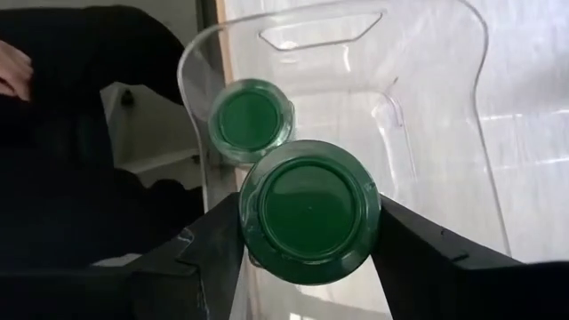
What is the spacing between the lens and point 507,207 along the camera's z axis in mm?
250

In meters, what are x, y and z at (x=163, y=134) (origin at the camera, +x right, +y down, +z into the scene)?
(-0.447, -0.093, 1.080)

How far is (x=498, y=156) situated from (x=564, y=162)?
0.172 feet

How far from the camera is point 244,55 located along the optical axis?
0.271 meters

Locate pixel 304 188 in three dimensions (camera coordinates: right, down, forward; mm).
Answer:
(6, 9, 86)

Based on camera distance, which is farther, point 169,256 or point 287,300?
point 287,300

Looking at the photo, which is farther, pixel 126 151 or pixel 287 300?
pixel 126 151

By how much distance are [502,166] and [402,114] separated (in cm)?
9.9

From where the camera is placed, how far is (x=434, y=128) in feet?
0.849

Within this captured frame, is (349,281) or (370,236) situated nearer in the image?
(370,236)

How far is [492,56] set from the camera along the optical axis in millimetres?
263

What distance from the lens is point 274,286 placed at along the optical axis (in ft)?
0.814

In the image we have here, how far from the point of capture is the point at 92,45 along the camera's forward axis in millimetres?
399

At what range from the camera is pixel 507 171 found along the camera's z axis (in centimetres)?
25.2

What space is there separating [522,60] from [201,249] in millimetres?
325

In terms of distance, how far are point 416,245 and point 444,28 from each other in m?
0.271

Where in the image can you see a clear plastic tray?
(444,106)

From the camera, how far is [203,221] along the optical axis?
0.262ft
